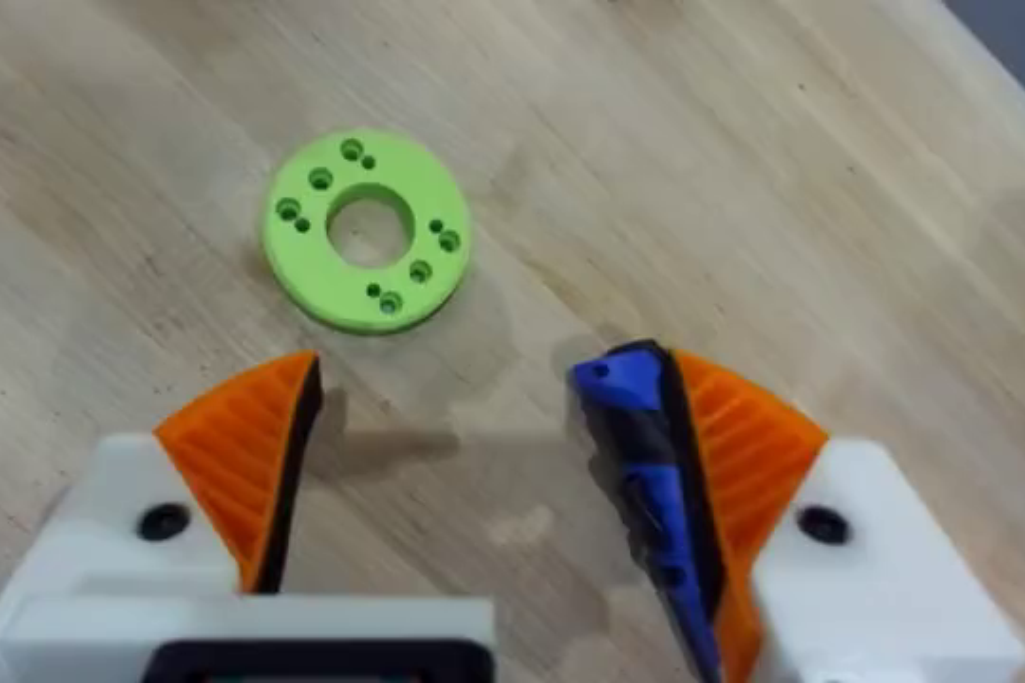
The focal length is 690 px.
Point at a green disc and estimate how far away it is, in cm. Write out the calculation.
Pixel: (359, 164)
Edges: (268, 198), (466, 264)
Apparent size = √((466 - 268)² + (264 - 198)²) = 209 px
Real size ≈ 8.8 cm
Distance from the camera = focal length × real size / apparent size = 690 × 8.8 / 209 = 29.1 cm
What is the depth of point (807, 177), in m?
0.381
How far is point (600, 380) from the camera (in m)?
0.300
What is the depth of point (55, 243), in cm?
28.6
